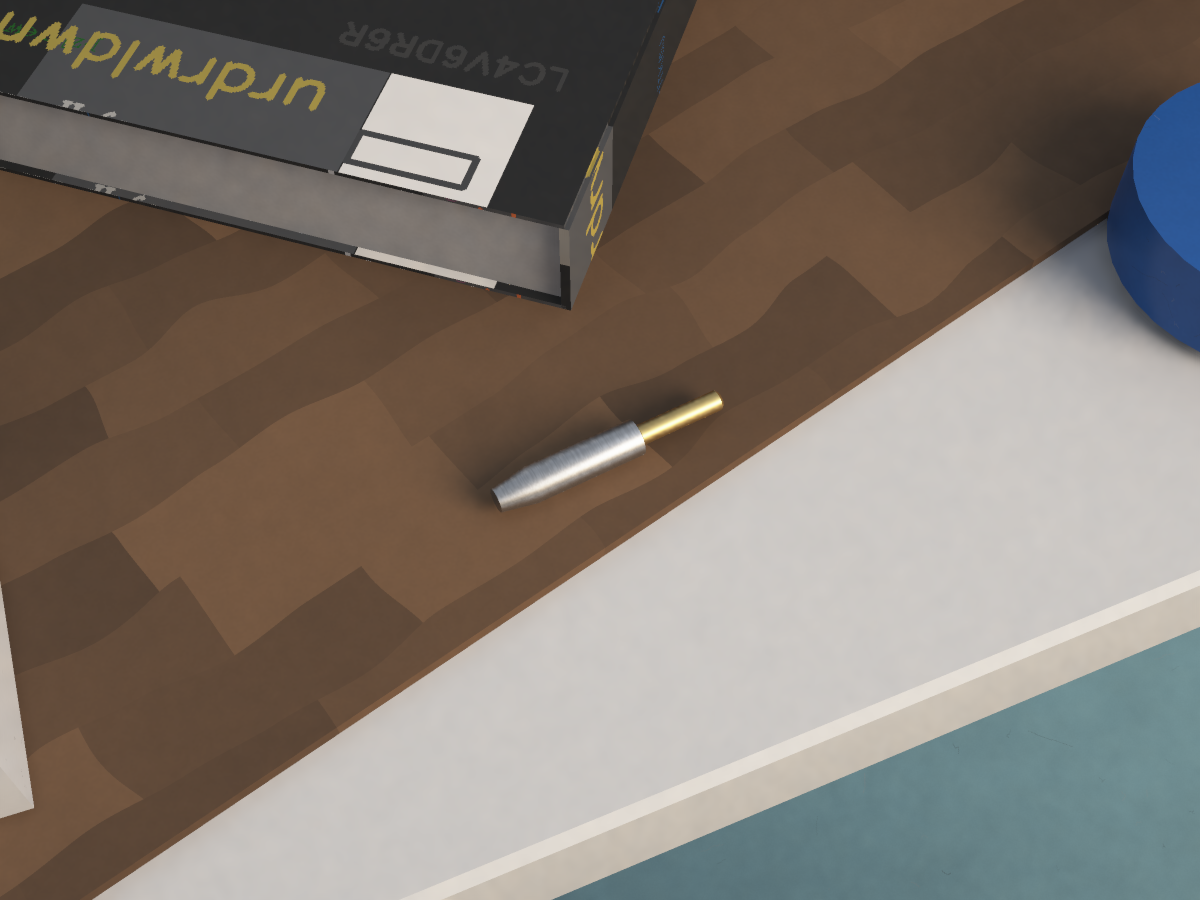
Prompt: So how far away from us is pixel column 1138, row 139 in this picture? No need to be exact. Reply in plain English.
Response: Roughly 315 mm.

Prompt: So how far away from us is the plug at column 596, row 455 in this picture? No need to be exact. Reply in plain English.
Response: Roughly 288 mm.

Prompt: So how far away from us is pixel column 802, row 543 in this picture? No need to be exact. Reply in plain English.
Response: Roughly 289 mm.

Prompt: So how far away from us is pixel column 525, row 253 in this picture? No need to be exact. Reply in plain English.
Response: Roughly 308 mm.

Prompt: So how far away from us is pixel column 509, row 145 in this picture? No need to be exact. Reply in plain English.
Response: Roughly 305 mm.

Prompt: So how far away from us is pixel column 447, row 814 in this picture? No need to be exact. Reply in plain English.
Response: Roughly 261 mm.

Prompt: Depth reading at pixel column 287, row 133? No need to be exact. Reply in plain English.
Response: 307 mm or so.

